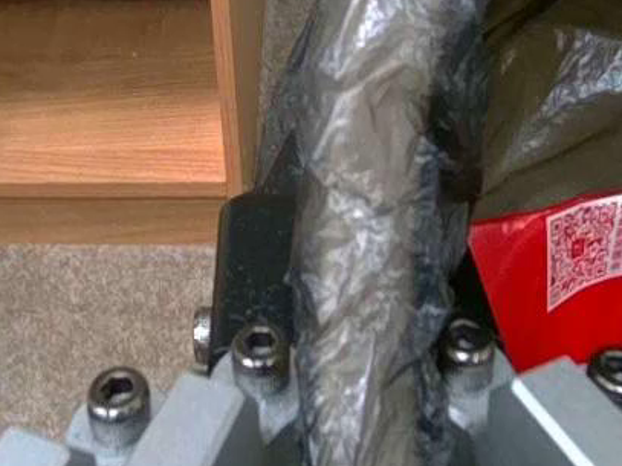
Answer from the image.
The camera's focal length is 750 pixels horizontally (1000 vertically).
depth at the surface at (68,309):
0.526 m
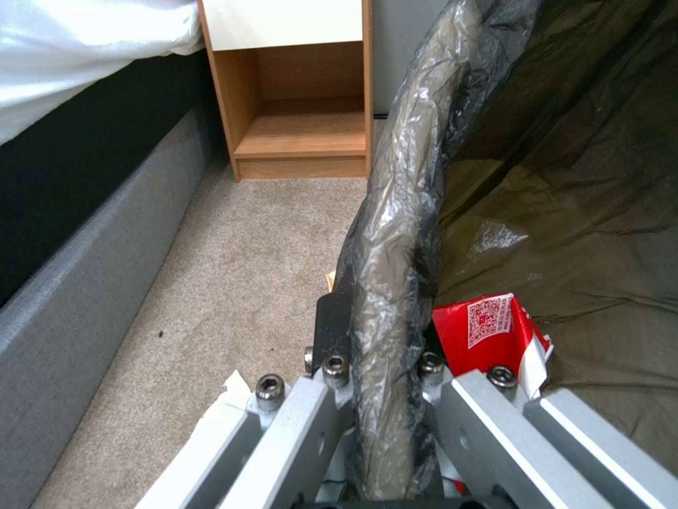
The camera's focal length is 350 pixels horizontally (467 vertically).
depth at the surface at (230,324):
0.628 m
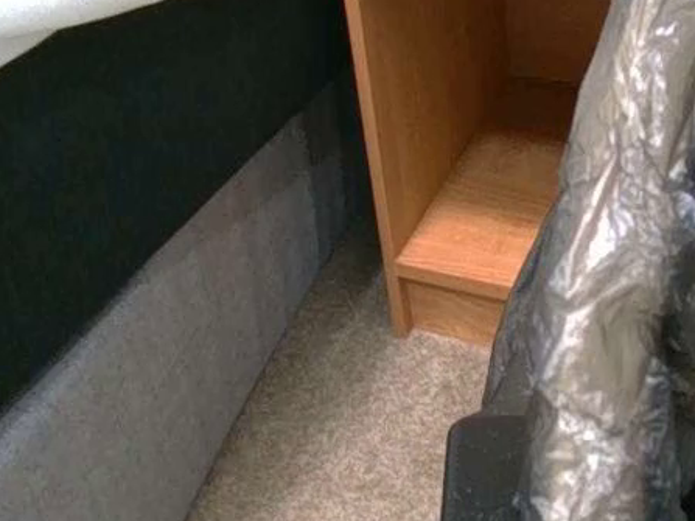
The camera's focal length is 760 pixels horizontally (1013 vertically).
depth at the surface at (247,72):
0.554 m
